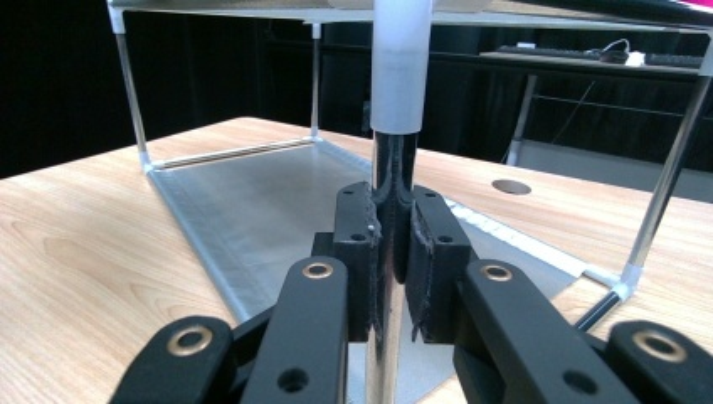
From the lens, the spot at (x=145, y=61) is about 121cm away.
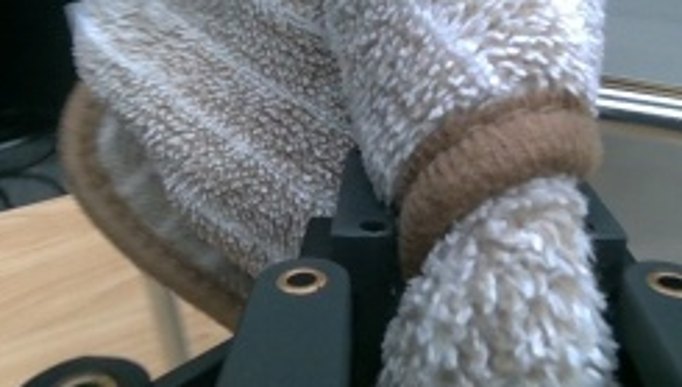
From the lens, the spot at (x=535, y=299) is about 7cm away.
